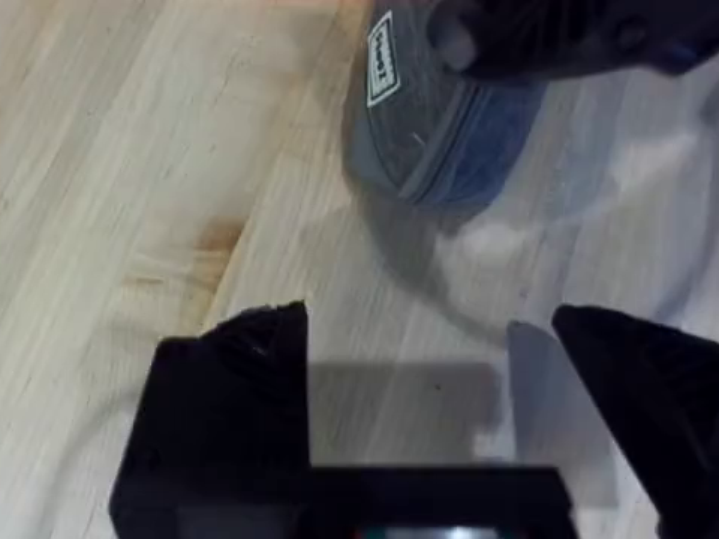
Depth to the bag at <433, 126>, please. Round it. around 22 cm
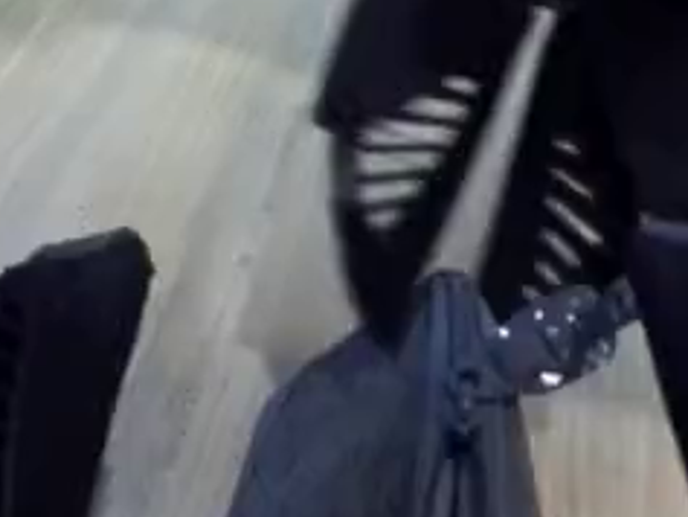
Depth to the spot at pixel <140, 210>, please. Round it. around 33 cm
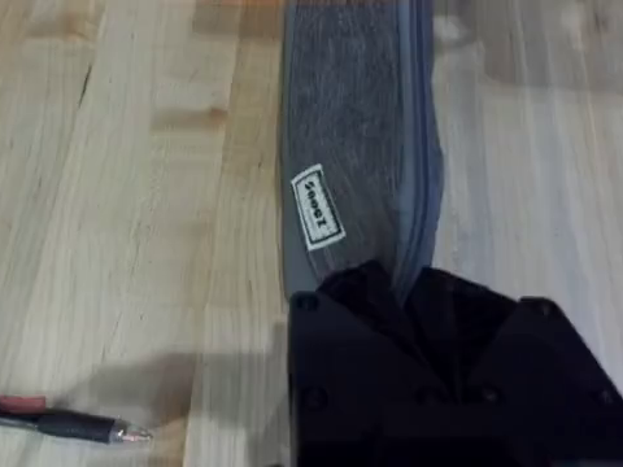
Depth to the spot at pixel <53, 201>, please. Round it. around 26 cm
